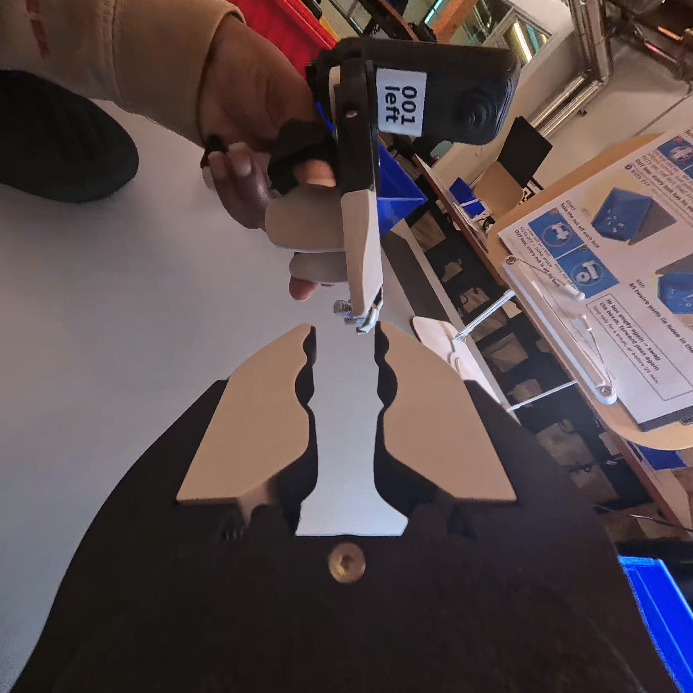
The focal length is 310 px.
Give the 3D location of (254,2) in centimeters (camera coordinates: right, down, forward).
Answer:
(-17.1, -63.9, 57.3)

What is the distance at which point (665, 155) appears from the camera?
1.201 ft

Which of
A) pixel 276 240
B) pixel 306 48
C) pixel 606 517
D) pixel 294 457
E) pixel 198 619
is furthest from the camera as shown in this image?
pixel 606 517

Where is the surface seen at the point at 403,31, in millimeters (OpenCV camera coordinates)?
(471, -2578, 2527)

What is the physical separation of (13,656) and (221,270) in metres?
0.250

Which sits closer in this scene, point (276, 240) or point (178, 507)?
point (178, 507)

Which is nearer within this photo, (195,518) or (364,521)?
(195,518)

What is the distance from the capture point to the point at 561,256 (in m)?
0.395

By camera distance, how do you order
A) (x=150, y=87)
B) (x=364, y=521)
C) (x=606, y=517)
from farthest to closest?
(x=606, y=517) > (x=364, y=521) > (x=150, y=87)

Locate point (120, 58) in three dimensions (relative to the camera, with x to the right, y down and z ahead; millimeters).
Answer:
(-129, -164, 176)

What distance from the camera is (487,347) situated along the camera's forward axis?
202.5 cm

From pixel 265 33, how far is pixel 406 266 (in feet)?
1.774

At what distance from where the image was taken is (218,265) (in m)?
0.283

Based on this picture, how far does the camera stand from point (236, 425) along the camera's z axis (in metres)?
0.079

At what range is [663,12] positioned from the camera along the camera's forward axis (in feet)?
10.174

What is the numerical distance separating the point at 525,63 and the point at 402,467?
6583 millimetres

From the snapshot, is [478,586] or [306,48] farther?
[306,48]

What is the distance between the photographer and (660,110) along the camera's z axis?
3.502 m

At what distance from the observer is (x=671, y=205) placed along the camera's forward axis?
1.160 feet

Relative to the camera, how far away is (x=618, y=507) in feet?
4.801

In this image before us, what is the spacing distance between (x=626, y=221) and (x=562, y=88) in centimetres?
581.9

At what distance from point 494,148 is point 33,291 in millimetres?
5883

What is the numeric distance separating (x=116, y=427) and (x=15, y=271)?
4.27 inches
